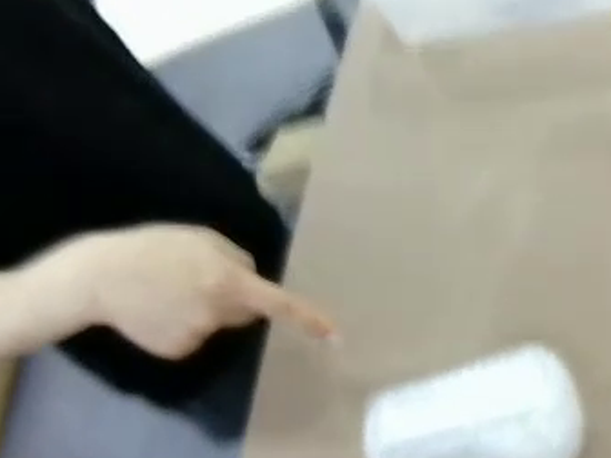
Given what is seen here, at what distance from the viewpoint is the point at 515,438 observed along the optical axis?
394mm

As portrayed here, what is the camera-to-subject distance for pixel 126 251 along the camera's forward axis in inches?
16.18

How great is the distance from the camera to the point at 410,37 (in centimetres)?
80.5

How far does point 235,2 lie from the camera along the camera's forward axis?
1.161 m

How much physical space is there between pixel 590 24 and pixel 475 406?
50.6 centimetres

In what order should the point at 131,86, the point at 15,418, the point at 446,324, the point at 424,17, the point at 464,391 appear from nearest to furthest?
the point at 464,391
the point at 446,324
the point at 131,86
the point at 424,17
the point at 15,418

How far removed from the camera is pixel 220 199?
779 mm

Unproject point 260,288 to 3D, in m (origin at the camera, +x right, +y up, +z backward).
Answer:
(-0.028, -0.037, -0.416)

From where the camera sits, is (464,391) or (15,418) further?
(15,418)

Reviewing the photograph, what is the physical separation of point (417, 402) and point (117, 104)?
0.419m

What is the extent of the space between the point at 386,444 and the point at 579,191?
304 millimetres

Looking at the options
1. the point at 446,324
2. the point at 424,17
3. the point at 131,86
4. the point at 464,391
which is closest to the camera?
the point at 464,391

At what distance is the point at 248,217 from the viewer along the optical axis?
82.0cm

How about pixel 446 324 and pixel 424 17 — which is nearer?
pixel 446 324

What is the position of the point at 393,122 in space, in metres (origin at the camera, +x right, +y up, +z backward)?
(0.098, 0.123, -0.748)

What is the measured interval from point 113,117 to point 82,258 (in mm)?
260

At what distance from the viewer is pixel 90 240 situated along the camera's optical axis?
1.423 ft

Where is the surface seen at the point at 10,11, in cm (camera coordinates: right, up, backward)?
(-27.0, 20.1, -54.0)

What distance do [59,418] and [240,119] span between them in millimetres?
1336

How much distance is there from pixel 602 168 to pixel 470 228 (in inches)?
5.50

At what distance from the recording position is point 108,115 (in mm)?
637

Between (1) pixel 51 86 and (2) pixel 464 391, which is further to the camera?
(1) pixel 51 86

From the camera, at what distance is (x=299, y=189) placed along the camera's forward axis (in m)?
1.922
